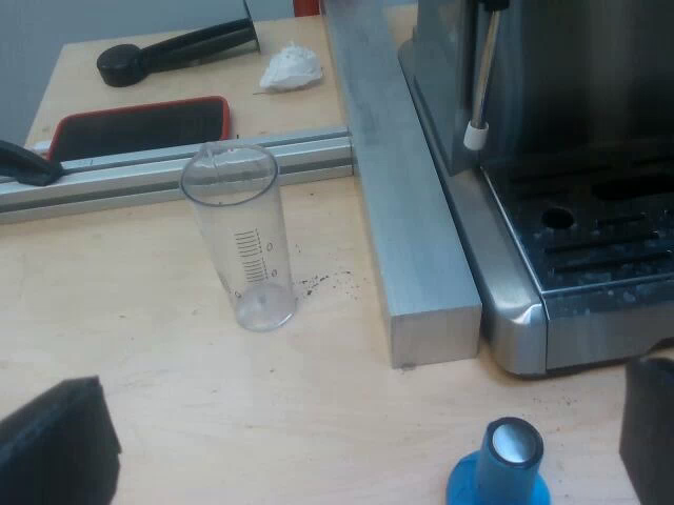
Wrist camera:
[request] Taking depth into account, what's the distance between the spot at <396, 88> and the blue tamper at <503, 468>?
[reply] 326 mm
[request] How much distance separates the camera from the long aluminium bar at <407, 210>?
[reply] 404 mm
[request] From where this photo was taken, how far away is the pale wooden table at <158, 348>?
[reply] 408 mm
[request] How far into the scene is the blue tamper at <503, 468>, counting from the camera?
[reply] 271 mm
[request] Estimate the real-world distance between the long aluminium bar at <407, 210> and the spot at <284, 355>.
[reply] 119 mm
[request] Depth estimate for the spot at <237, 236>, please.
[reply] 343 mm
[request] Is the espresso machine at <589, 241> nearer than 720 mm to the camera or not?
[reply] yes
